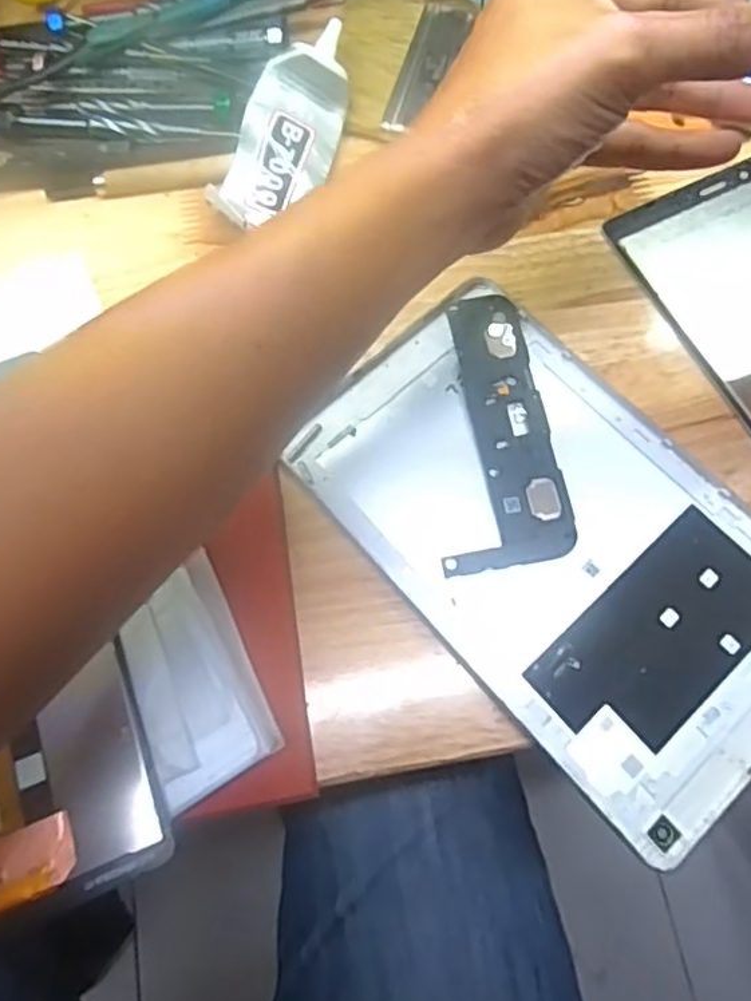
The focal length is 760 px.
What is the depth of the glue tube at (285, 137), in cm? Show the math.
Endpoints: (338, 18), (241, 229)
Physical span ~ 11.0 cm
Span in pixels = sqrt((338 - 241)**2 + (229 - 18)**2) = 232 px
Depth = focal length * physical span / span in pixels = 760 * 11.0 / 232 = 36.0 cm
